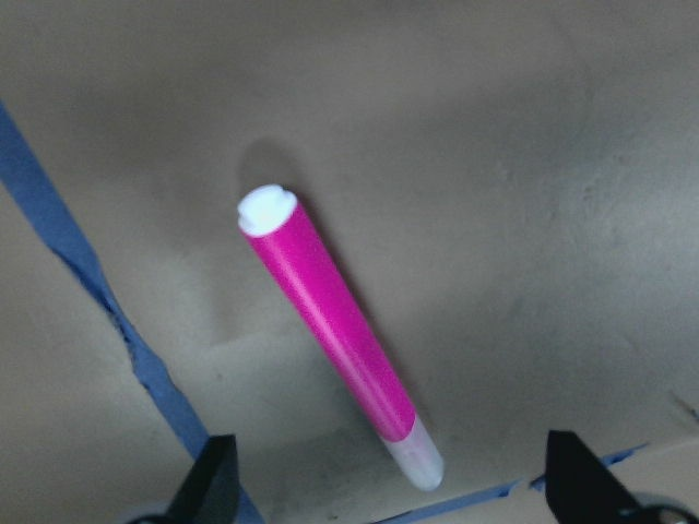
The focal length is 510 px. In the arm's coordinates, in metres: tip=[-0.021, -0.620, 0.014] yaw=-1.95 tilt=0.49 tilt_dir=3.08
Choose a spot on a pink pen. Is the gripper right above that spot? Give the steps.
Pink pen: pixel (339, 361)
Spot straight below the gripper: (384, 431)
Gap right in the picture ≈ -0.014 m
Gap up in the picture ≈ 0.033 m
Picture right, in the arm's axes = (cos(yaw), sin(yaw)) = (cos(-1.95), sin(-1.95)) = (-0.370, -0.929)
Picture up, in the arm's axes = (-sin(yaw), cos(yaw)) = (0.929, -0.370)
Move = gap right × picture right + gap up × picture up = -0.014 × (-0.370, -0.929) + 0.033 × (0.929, -0.370) = (0.036, 0.001) m
New position = tip + move = (-0.021, -0.620) + (0.036, 0.001) = (0.015, -0.619) m
Distance to move = √(0.036² + 0.001²) = 0.036 m
Lined up (within 0.02 m)? 0.036 ≥ 0.02, so no
